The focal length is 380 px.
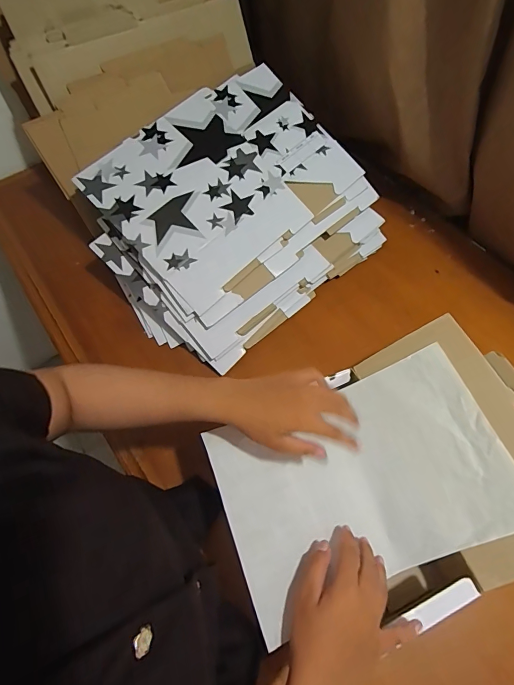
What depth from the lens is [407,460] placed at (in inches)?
18.60

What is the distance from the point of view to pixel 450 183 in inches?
27.43

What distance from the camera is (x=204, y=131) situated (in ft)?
2.176

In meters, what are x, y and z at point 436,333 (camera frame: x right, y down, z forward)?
(0.231, -0.014, 0.490)

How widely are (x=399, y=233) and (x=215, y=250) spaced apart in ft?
1.311

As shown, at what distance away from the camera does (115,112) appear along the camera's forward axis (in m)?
0.668

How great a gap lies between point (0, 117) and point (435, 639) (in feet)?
3.748

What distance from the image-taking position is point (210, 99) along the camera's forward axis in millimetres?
689

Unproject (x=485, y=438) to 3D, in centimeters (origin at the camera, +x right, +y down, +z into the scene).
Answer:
(26.2, 10.7, 44.3)

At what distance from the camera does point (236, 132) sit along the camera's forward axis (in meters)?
0.665

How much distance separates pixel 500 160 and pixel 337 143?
0.276 metres

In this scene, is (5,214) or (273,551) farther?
(5,214)

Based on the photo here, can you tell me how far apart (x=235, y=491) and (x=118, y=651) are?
0.220 metres

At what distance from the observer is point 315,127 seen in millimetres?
688

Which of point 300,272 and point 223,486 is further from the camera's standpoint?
point 300,272

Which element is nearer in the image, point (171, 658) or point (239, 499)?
point (171, 658)

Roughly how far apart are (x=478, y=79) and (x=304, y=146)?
0.282 metres

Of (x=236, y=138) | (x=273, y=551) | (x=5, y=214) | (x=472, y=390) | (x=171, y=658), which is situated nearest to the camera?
(x=171, y=658)

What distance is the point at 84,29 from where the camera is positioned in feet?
2.018

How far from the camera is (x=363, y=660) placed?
36.3 centimetres

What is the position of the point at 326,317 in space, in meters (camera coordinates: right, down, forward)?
(0.126, -0.049, 0.685)

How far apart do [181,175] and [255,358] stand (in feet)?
1.119

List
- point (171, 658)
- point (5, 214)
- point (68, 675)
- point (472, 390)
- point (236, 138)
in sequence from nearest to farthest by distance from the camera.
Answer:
point (68, 675) → point (171, 658) → point (472, 390) → point (236, 138) → point (5, 214)
